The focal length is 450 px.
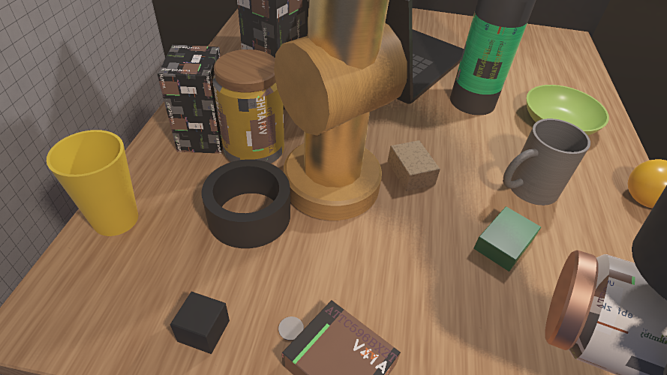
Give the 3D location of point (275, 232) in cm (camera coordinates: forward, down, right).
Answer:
(52.1, 5.3, -6.8)

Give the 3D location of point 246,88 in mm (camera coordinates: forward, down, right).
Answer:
(520, -115, -101)

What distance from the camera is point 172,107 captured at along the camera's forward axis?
57.3 centimetres

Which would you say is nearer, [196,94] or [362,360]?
[362,360]

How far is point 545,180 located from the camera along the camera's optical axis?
1.852ft

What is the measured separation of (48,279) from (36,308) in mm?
34

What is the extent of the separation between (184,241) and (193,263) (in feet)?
0.115

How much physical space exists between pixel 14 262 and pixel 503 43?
3.029 ft

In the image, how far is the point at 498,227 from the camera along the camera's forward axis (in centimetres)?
53.2

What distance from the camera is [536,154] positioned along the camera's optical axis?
0.551 metres

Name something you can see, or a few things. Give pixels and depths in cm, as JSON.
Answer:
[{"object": "jar", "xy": [609, 316], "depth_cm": 28.4}, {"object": "mug", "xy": [546, 161], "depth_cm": 54.8}, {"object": "box", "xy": [413, 165], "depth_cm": 59.0}]

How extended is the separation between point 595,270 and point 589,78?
664 mm

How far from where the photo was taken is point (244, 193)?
577 mm

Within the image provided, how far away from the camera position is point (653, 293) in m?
0.284

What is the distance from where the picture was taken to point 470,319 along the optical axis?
472mm

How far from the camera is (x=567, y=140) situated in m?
0.584

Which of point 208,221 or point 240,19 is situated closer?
point 208,221
